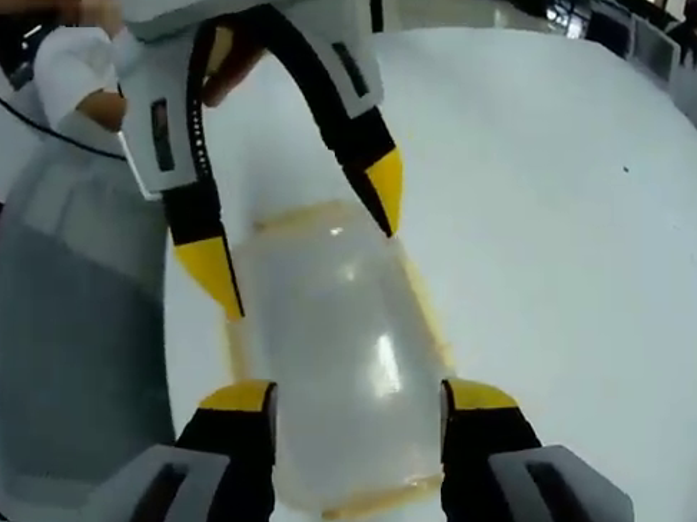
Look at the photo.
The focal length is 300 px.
z offset pixel <428, 39> from pixel <441, 228> (meters)	0.21
closest between pixel <286, 375> and pixel <357, 37>	pixel <357, 37>
estimated depth of pixel <236, 326> (meters)	0.24
farther item, pixel <212, 319> vs pixel <538, 418>	pixel <212, 319>
pixel <428, 39>–pixel <538, 418> distance (meters)	0.65
est. distance pixel <286, 375> to pixel <212, 319> (meters)	0.09
